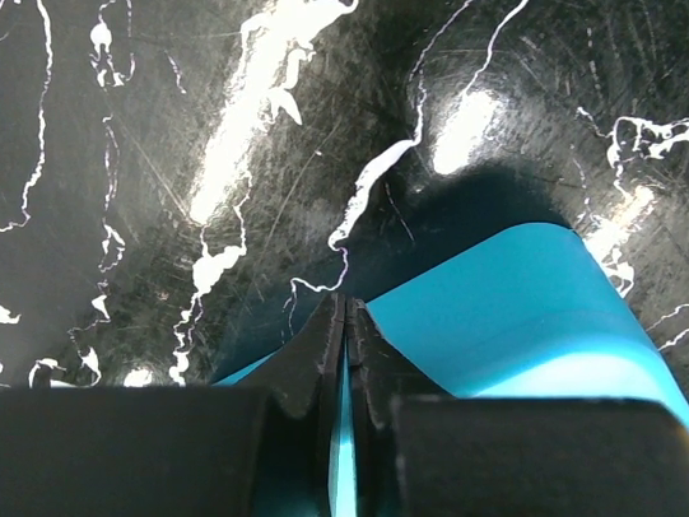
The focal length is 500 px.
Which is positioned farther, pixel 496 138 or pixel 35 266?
pixel 35 266

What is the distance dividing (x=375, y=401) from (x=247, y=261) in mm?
121

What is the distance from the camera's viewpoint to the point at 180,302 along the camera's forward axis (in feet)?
0.65

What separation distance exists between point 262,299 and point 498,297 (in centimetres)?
9.2

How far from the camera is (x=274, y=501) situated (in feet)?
0.14

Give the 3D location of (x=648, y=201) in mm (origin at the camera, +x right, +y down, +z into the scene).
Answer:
(101, -19, 161)

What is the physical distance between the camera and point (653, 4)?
5.18 inches

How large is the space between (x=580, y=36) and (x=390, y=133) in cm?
6.0

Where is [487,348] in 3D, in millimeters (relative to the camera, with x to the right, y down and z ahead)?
(37, 23, 129)

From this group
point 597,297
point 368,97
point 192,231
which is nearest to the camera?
point 597,297

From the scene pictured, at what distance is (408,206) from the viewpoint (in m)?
0.17

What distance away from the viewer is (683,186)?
6.21 inches

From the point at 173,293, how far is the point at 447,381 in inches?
4.62

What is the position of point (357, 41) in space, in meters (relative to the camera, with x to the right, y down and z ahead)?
(0.004, -0.063, 0.142)

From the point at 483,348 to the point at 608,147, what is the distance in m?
0.08

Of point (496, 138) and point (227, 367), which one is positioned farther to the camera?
point (227, 367)

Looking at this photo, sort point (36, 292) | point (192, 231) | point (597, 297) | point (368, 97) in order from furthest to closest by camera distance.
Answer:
1. point (36, 292)
2. point (192, 231)
3. point (368, 97)
4. point (597, 297)

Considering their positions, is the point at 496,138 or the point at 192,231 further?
the point at 192,231

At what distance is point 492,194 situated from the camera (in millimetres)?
164

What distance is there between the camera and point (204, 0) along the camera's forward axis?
0.458 ft

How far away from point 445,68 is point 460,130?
0.02 metres

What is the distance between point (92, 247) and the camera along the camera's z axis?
0.19 metres

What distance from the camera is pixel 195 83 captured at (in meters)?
0.15
